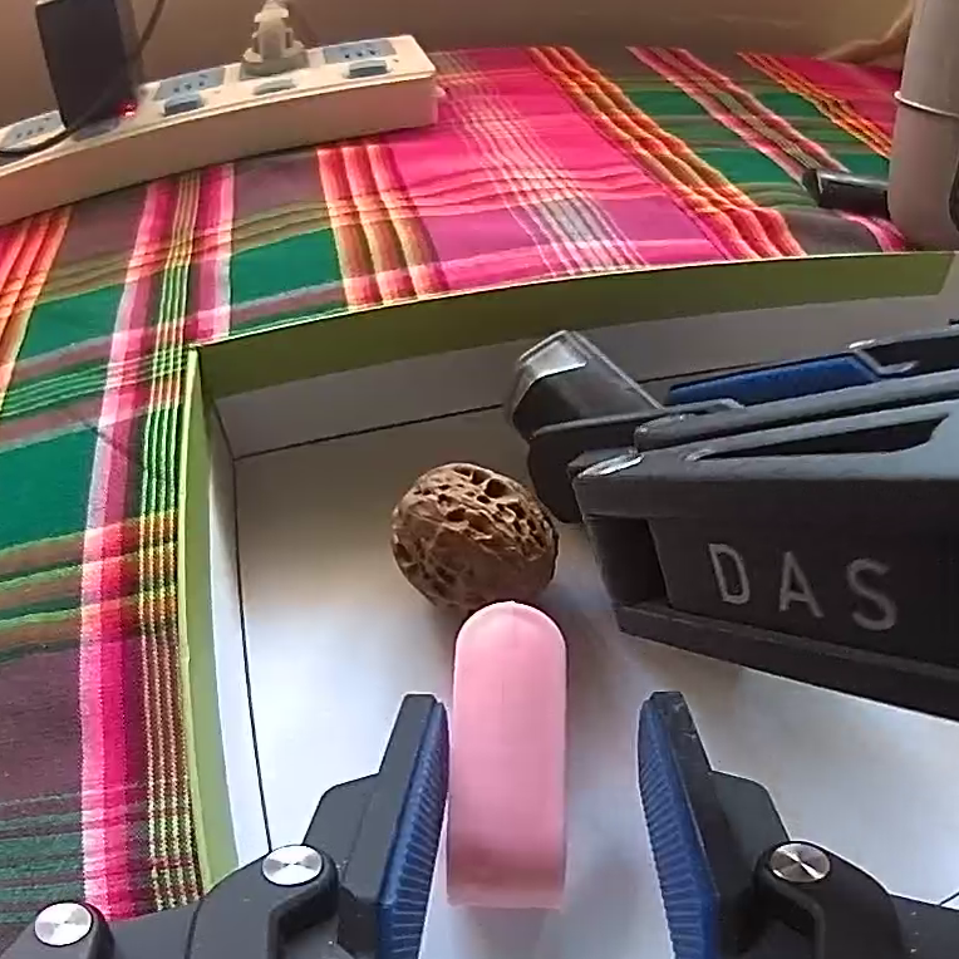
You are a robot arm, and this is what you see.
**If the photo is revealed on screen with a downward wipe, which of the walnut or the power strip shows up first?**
the power strip

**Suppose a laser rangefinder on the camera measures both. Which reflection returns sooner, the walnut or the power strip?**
the walnut

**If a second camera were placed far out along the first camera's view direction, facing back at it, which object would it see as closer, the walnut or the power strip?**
the power strip

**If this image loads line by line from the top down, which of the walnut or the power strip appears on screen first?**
the power strip

